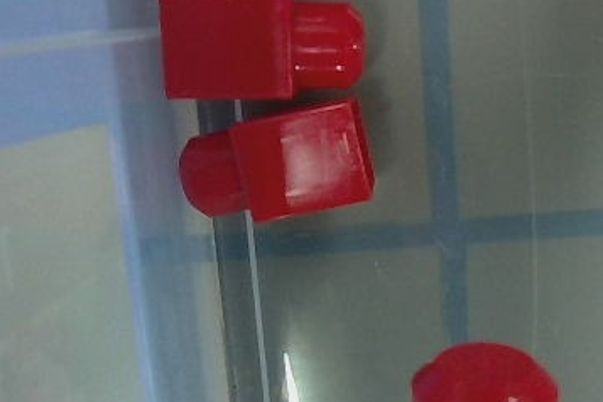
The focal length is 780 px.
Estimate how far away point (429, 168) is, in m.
0.278
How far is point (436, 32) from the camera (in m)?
0.267
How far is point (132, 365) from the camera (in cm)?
22.0
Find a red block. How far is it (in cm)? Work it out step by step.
Pixel: (233, 44)
Opposite edges: (162, 45), (363, 45)
Apparent size = 363 − 162 = 201 px
Real size ≈ 5.9 cm
Distance = focal length × real size ÷ apparent size = 780 × 5.9 ÷ 201 = 22.9 cm
